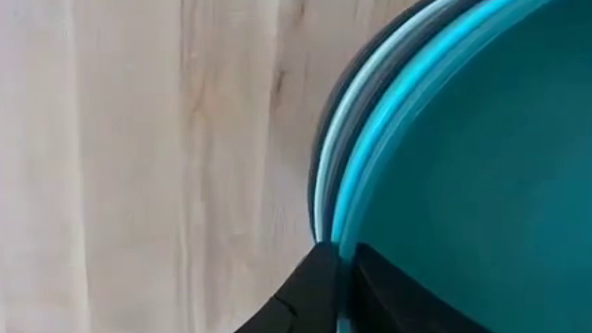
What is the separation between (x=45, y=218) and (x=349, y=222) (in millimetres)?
191

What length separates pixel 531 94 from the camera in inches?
4.62

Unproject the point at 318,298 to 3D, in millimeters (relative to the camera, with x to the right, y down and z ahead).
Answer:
(4, 22, 73)

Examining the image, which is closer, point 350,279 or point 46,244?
point 350,279

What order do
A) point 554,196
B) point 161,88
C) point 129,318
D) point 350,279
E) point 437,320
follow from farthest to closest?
1. point 129,318
2. point 161,88
3. point 554,196
4. point 350,279
5. point 437,320

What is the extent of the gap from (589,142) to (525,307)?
57 mm

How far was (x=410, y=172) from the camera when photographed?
0.391ft

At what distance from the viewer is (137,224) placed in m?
0.232

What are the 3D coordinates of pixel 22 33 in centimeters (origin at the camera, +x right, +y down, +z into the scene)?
(-12.1, -5.9, 19.9)

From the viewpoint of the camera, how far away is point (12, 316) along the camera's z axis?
9.44 inches

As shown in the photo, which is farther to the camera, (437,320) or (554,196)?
(554,196)

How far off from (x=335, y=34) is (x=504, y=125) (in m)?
0.114

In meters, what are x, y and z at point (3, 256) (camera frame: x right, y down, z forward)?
(-0.153, 0.047, 0.229)

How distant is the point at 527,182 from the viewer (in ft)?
0.423

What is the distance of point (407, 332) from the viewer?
0.205ft

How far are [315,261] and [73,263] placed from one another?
19.2cm

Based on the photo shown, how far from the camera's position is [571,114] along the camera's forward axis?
0.122m

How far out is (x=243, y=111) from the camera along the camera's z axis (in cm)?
22.0

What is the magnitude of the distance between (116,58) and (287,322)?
0.179 meters

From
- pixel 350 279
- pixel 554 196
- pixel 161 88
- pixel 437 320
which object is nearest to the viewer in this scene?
pixel 437 320

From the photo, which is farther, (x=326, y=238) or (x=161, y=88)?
(x=161, y=88)

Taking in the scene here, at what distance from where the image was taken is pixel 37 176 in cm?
21.9
